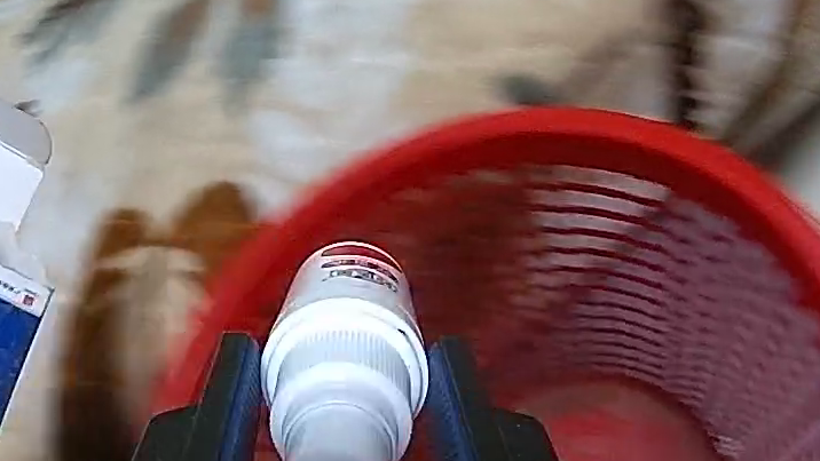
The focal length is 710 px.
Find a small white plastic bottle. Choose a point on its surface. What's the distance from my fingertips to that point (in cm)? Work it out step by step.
Where the fingertips would meet: pixel (344, 365), depth: about 12.9 cm
Small white plastic bottle: pixel (346, 389), depth: about 10.5 cm
Forward = object depth - fingertip depth = 10.5 - 12.9 = -2.4 cm
Right of the fingertips: about 0.0 cm
Down from the fingertips: about -0.3 cm
Distance = sqrt(forward^2 + right^2 + down^2) = sqrt((-2.4)^2 + 0.0^2 + (-0.3)^2) = 2.4 cm
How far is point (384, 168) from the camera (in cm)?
21.9
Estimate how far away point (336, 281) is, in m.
0.126
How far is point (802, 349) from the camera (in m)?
0.152
